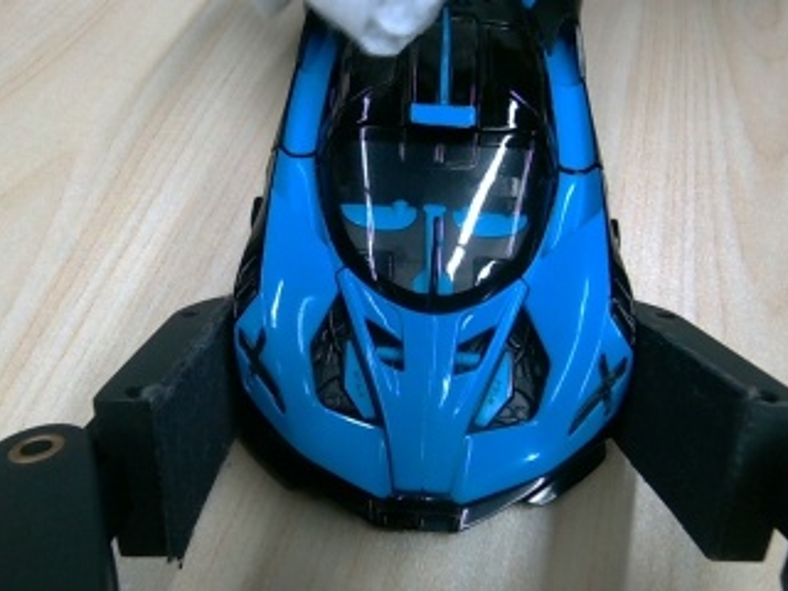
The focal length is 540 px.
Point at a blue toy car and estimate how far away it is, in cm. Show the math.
Location: (434, 301)
Edges: (242, 264), (621, 264)
Apparent size = 621 - 242 = 379 px
Real size ≈ 5.9 cm
Distance = focal length · real size / apparent size = 540 · 5.9 / 379 = 8.4 cm
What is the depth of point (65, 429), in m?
0.064
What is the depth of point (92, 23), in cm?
15.6
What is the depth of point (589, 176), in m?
0.089
